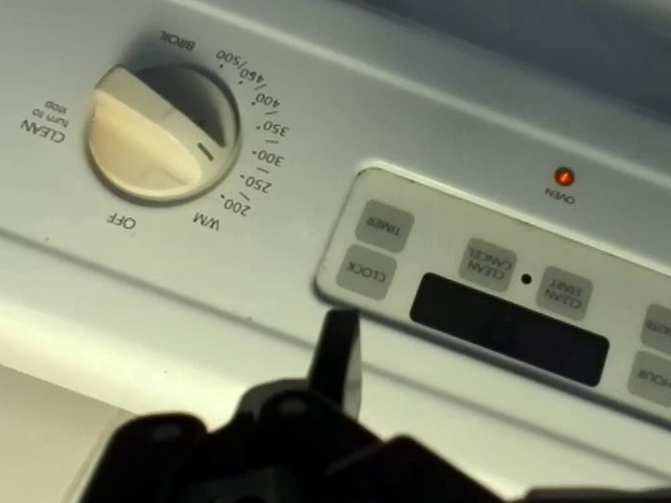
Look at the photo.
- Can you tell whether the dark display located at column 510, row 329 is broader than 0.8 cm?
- Yes.
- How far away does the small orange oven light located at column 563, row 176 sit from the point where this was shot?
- 26.9 cm.
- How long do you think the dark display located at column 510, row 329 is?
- 7.1 cm.
